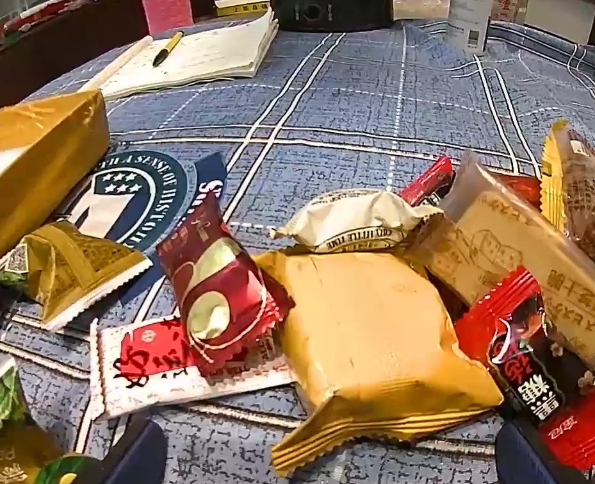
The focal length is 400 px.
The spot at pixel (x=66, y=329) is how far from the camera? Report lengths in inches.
About 5.5 in.
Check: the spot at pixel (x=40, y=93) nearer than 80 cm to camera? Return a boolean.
True
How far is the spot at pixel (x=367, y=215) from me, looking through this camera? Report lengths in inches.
Estimated at 4.9 in.
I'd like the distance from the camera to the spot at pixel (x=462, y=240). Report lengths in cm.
The camera is 11.7 cm from the spot at pixel (x=462, y=240).
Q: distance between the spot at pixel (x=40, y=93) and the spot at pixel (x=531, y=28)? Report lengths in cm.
Best guess: 61.2 cm.
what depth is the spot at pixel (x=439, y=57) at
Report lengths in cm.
Close to 34.2 cm.
